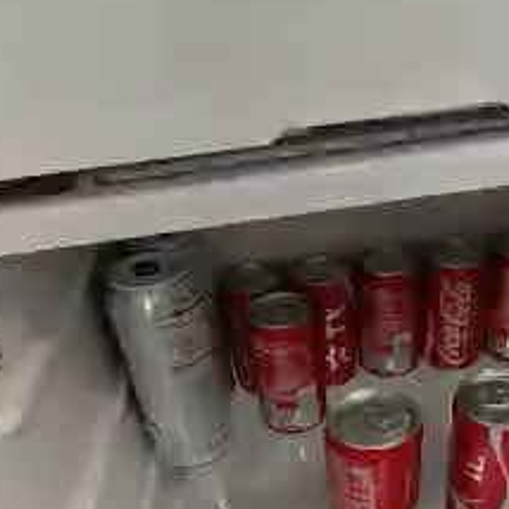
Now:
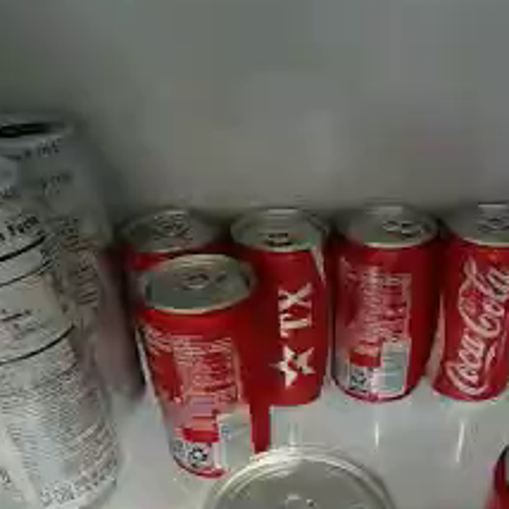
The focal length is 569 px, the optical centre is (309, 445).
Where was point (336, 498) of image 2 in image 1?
[389, 408]
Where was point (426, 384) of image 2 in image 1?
[424, 361]
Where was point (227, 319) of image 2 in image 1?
[301, 331]
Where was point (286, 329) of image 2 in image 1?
[330, 334]
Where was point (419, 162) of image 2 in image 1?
[405, 218]
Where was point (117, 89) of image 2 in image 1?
hidden
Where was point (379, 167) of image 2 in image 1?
[379, 223]
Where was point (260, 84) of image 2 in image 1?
hidden
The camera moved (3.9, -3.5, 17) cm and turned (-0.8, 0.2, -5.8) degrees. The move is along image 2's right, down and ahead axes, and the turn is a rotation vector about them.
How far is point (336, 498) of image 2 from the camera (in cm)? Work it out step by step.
In image 1: (389, 408)
Lens distortion: small
Without the rotation = (389, 408) rotated by (0.8, -0.2, 5.8) degrees = (391, 408)
Disparity in y = 408 − 498 = -90 px
Pixels from centre = 408 − 445 = -37 px
Depth = (focal length × move down − pixels from centre × move ahead) ÷ disparity = (569 × (-3.5) − (-37) × 17) ÷ (-90) = (-1991.5 − (-629)) ÷ (-90) = -1362.5 ÷ (-90) = 15.1 cm
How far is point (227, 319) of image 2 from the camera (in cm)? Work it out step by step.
In image 1: (301, 331)
Lens distortion: small
Without the rotation = (301, 331) rotated by (0.8, -0.2, 5.8) degrees = (311, 322)
Disparity in x = 311 − 227 = 84 px
Pixels from centre = 311 − 309 = 2 px
Depth = (focal length × move right − pixels from centre × move ahead) ÷ disparity = (569 × 3.9 − 2 × 17) ÷ 84 = (2219.1 − 34) ÷ 84 = 2185.1 ÷ 84 = 26.0 cm
